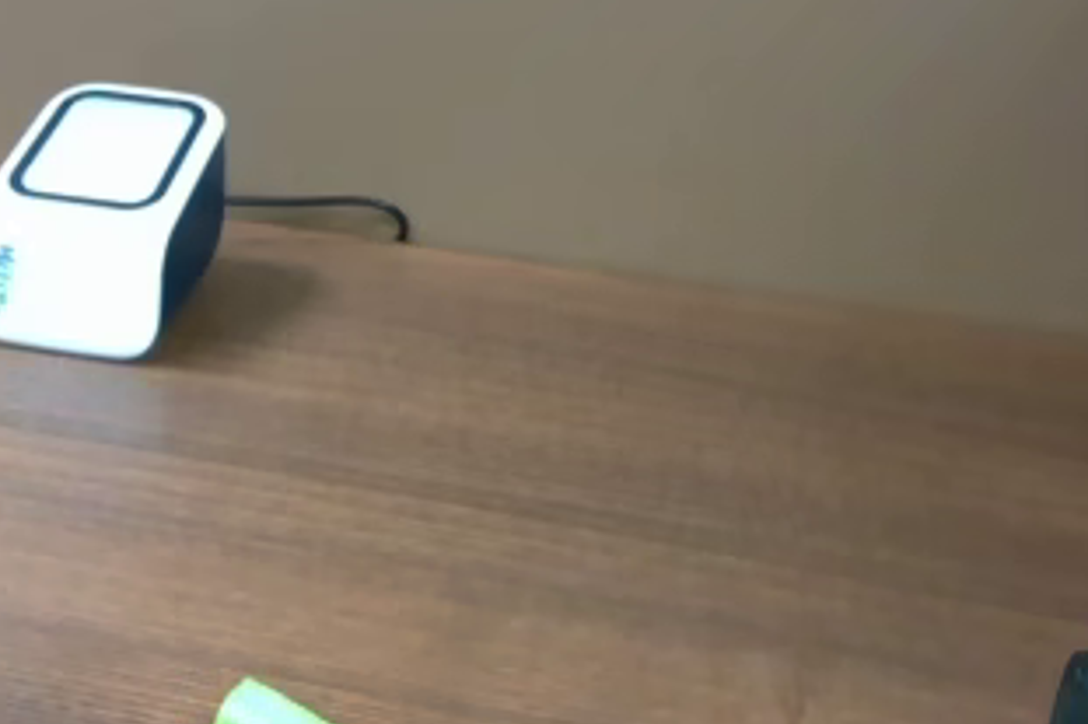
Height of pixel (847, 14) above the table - 0.154 meters.
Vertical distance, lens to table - 0.255 meters.
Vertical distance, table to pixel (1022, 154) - 0.095 meters.
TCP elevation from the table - 0.184 meters.
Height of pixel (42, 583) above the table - 0.000 meters.
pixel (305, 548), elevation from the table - 0.000 meters.
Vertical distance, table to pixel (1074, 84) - 0.134 meters.
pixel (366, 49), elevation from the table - 0.107 meters.
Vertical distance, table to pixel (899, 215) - 0.053 meters.
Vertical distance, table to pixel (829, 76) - 0.123 meters.
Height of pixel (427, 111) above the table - 0.077 meters.
